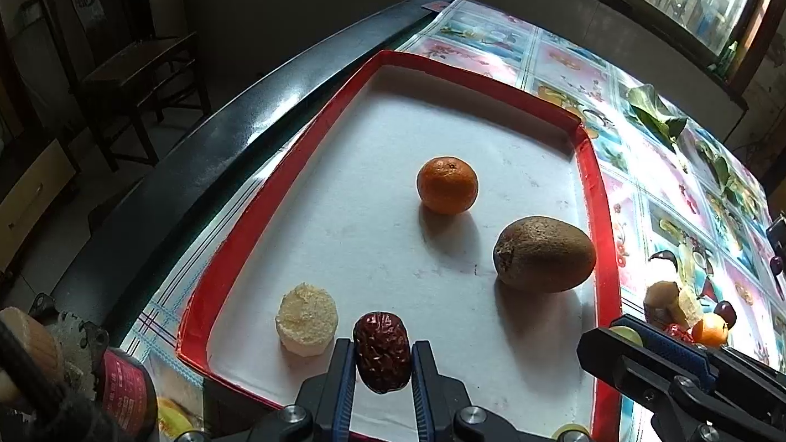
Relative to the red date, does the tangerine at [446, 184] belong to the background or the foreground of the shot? The background
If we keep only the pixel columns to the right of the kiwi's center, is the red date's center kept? No
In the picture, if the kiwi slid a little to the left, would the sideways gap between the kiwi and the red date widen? No
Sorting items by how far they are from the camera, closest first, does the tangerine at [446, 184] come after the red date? Yes
